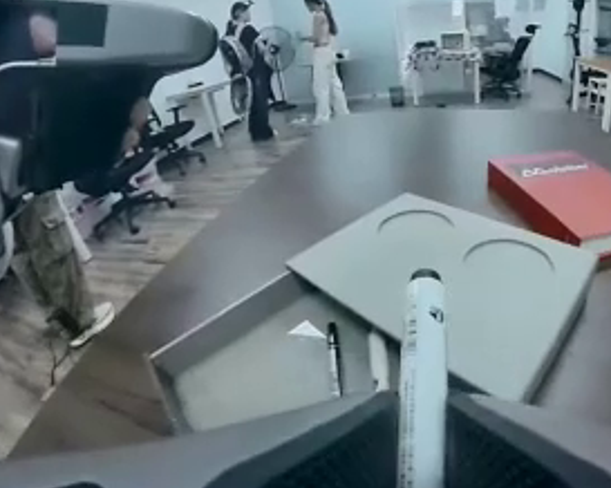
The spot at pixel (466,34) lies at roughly 3608 mm from the camera.
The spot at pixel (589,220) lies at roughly 279 mm from the camera.
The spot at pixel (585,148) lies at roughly 521 mm from the camera.
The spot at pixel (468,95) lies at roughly 4234 mm from the camera.
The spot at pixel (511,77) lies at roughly 3776 mm from the camera.
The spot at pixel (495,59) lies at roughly 3842 mm from the camera.
